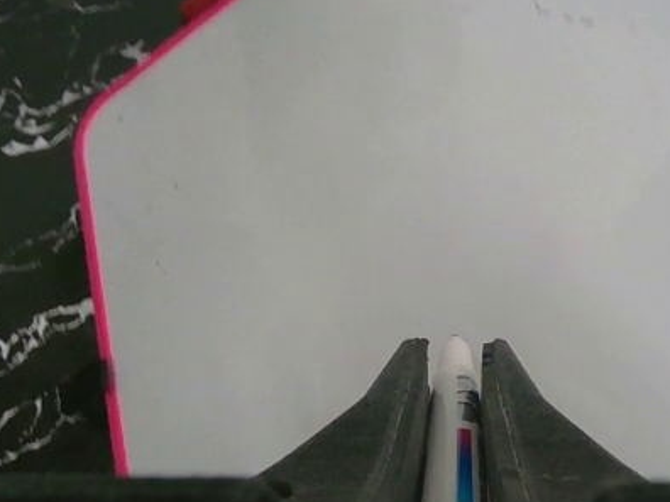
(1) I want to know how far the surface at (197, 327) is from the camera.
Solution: Somewhere near 0.291 m.
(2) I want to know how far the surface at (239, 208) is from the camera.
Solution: Somewhere near 0.295 m.
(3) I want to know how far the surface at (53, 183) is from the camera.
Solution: Somewhere near 0.402 m.
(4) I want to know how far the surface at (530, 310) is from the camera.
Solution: Somewhere near 0.218 m.
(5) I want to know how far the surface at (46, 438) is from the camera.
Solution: Somewhere near 0.339 m.
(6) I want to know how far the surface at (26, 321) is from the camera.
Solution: Somewhere near 0.366 m.
